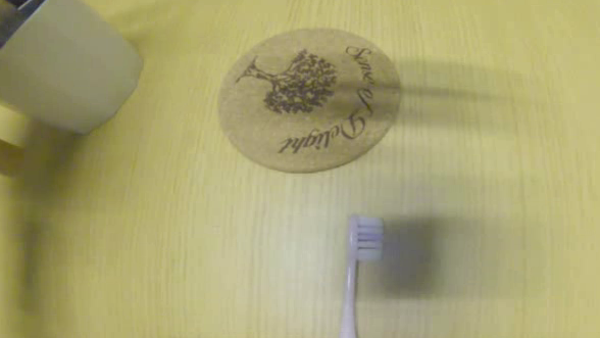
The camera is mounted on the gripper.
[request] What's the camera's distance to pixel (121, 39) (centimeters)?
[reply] 15.7
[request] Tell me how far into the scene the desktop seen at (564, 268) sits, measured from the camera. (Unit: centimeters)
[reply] 11.3
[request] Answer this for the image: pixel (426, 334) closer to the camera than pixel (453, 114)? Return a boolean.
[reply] True
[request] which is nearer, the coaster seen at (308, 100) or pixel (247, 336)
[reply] pixel (247, 336)
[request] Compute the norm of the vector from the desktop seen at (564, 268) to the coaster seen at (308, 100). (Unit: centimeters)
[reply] 14.7
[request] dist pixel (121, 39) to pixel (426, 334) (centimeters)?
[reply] 22.8
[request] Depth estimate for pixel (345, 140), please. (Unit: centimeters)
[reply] 14.5
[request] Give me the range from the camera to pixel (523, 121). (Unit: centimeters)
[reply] 13.8
